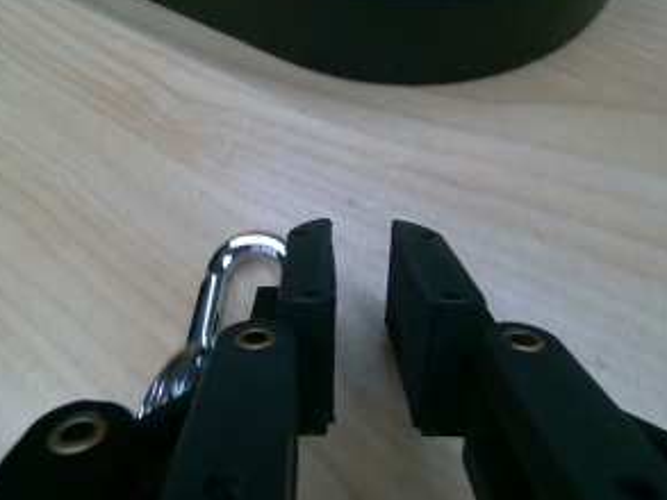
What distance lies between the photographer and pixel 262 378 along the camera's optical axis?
62 mm

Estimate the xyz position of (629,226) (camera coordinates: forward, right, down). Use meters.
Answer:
(0.125, 0.074, -0.006)

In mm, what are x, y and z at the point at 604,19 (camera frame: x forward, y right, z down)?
(159, 87, -74)

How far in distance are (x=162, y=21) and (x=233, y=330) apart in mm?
135

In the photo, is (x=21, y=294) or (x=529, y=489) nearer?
(x=529, y=489)

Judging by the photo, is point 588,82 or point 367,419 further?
point 588,82

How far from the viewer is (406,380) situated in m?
0.083

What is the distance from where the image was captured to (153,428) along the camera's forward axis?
6.1cm

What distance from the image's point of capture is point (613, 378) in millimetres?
108

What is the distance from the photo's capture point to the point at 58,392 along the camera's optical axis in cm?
10.9

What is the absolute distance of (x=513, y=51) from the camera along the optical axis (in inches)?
5.58

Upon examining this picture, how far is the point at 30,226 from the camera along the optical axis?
128 mm

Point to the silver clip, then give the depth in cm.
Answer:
[219, 298], 11.6 cm

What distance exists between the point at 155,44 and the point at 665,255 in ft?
0.522

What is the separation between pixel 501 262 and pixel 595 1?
0.291 feet

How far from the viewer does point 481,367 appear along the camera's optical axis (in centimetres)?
6.8

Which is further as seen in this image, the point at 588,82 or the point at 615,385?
the point at 588,82

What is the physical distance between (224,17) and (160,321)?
0.097 m
